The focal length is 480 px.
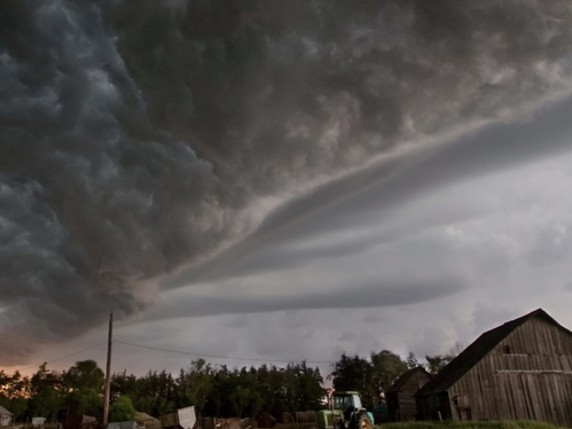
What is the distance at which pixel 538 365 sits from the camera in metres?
38.8

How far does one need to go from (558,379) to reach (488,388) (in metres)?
5.74

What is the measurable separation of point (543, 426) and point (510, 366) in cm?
451

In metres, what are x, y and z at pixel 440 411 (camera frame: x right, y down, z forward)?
(10.86, 14.15, 37.30)

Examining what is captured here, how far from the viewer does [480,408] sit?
36.6 meters

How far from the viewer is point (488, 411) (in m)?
36.7

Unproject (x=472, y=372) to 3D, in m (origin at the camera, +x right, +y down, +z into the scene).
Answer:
(13.06, 11.23, 37.23)

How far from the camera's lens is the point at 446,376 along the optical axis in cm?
4105

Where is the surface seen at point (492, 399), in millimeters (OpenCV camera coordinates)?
(14260, 13036, 37022)

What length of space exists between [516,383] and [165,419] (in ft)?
121

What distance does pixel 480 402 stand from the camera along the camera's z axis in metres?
36.7

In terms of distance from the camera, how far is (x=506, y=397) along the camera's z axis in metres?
37.4

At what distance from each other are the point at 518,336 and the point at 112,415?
47.2 metres

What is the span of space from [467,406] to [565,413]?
7434mm

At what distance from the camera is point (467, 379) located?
37054 millimetres

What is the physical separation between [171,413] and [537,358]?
1465 inches

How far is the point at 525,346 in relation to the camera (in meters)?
38.9

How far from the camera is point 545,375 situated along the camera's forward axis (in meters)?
38.7
